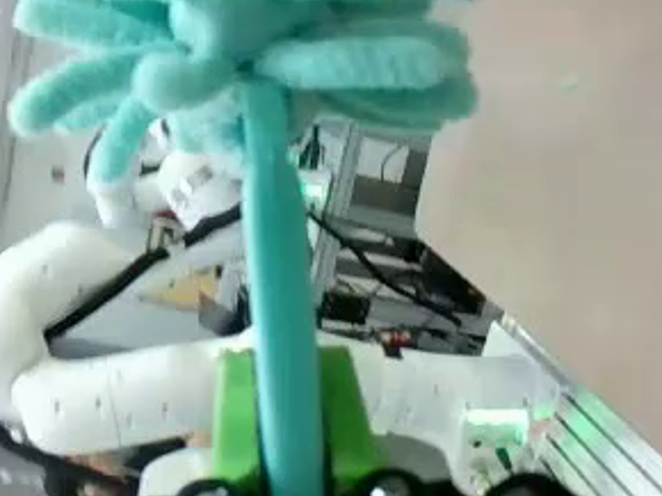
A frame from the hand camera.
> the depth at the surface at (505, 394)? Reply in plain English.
1013 mm.
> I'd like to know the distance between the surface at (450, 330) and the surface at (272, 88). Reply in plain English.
That's roughly 2572 mm.
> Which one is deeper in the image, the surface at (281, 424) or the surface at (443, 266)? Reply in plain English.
It's the surface at (443, 266).
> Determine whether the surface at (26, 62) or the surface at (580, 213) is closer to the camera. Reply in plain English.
Should be the surface at (580, 213).
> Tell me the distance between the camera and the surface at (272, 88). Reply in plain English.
Around 138 mm.
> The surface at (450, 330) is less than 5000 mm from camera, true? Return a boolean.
true
